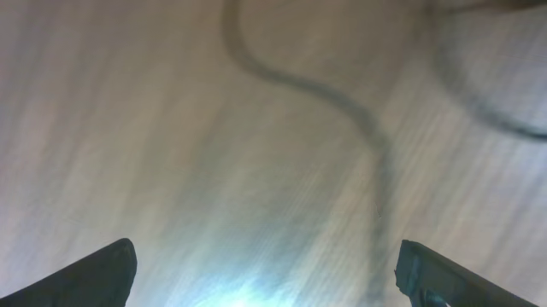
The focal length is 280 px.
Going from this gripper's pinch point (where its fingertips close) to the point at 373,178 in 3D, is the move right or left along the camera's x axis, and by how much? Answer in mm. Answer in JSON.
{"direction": "right", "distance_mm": 66}

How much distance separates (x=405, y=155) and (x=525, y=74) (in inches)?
2.89

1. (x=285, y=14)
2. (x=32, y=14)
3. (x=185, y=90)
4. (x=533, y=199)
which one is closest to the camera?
(x=533, y=199)

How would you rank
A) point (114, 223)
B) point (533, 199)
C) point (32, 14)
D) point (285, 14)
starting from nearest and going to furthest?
point (533, 199) → point (285, 14) → point (114, 223) → point (32, 14)

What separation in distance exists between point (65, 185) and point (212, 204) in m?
0.194

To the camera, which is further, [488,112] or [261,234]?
[261,234]

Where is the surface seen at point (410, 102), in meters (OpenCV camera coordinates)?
(0.086, -0.031, 0.170)

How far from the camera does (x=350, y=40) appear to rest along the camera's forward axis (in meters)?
0.184

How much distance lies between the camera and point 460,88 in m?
0.160

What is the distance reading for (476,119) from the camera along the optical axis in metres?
0.157

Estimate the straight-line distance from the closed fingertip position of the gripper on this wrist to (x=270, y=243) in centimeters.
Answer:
11.6

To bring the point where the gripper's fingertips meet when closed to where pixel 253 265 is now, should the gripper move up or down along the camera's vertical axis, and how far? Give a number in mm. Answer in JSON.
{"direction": "down", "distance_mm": 51}

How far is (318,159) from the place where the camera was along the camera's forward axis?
0.192m

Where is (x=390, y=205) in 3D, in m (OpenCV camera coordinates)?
(0.075, 0.034, 0.174)

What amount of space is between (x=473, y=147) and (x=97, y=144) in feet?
1.048

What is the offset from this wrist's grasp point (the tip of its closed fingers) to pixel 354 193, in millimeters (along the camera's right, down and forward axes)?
(55, -8, 88)

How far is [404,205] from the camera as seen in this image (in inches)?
6.73

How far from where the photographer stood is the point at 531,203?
5.79 inches

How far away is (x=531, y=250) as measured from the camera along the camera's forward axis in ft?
0.483

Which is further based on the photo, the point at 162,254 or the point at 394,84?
the point at 162,254

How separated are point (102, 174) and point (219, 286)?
16.5 centimetres

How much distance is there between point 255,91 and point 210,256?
0.138m

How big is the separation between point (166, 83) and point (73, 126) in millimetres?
134

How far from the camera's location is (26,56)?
333 mm

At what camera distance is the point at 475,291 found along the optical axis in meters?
0.062

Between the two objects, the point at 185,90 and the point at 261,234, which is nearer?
the point at 261,234

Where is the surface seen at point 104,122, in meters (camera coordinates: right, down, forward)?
(-0.167, -0.031, 0.277)
